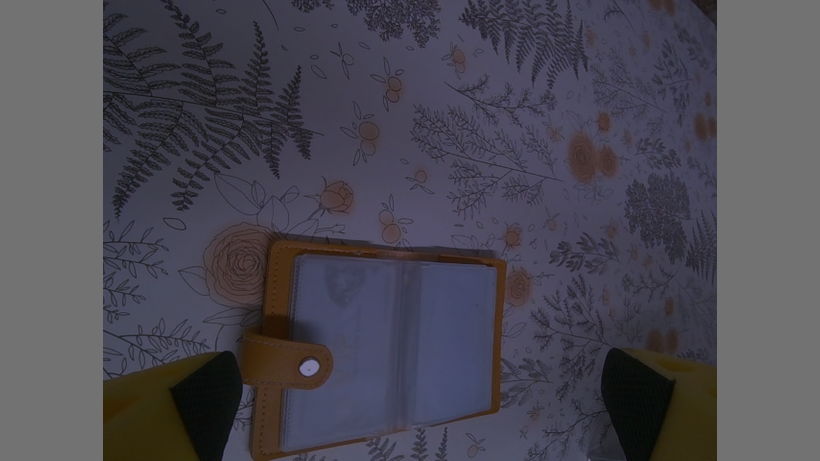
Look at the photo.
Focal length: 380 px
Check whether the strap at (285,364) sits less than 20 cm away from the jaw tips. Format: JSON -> {"result": true}
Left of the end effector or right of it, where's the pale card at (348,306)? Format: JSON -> {"result": "left"}
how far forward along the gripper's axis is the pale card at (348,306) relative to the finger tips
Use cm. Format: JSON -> {"result_cm": 8.9}
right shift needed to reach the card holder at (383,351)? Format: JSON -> {"result": false}
